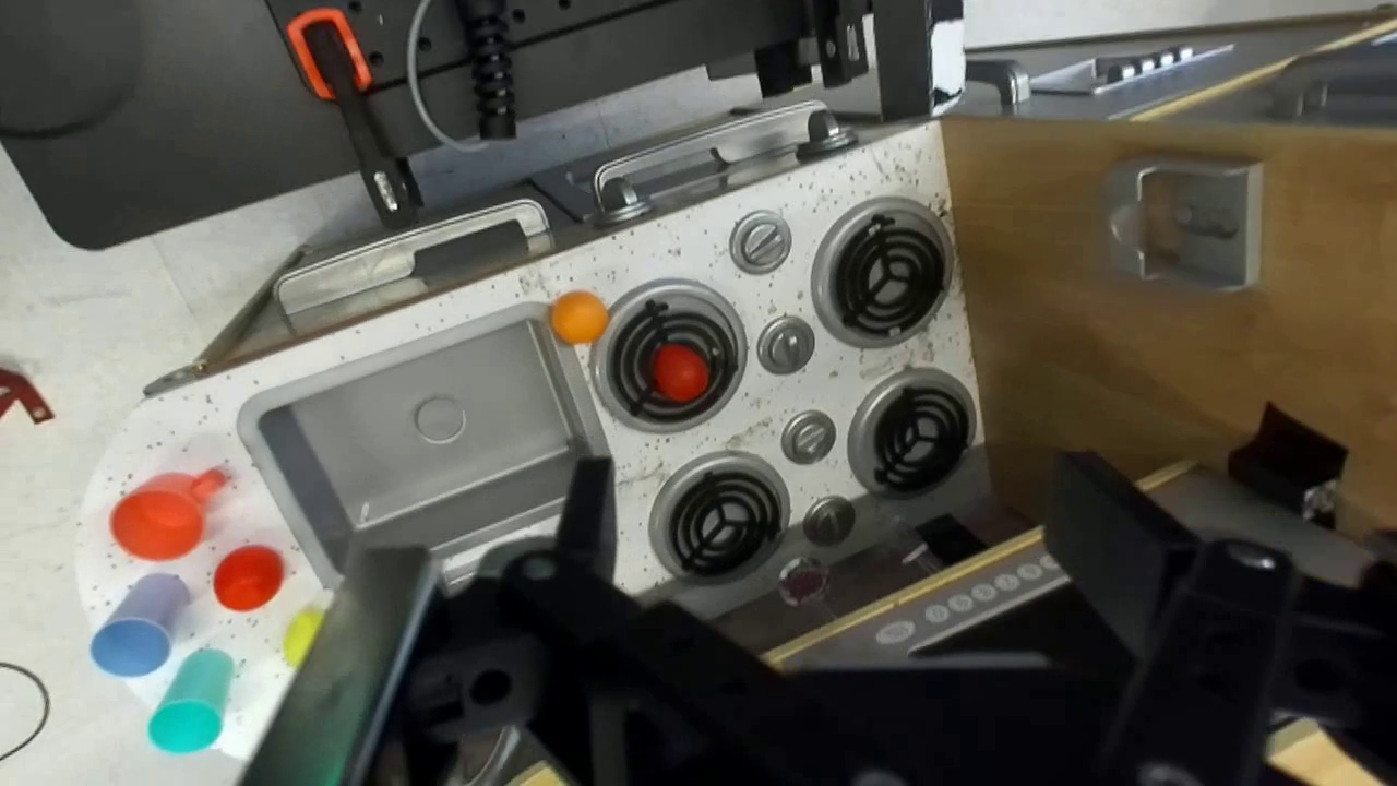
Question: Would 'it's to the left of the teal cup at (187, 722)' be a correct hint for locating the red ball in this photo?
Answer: no

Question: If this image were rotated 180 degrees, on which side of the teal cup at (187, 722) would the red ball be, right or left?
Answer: left

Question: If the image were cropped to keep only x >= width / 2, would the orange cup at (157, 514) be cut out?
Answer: yes

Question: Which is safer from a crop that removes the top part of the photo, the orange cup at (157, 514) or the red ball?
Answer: the orange cup

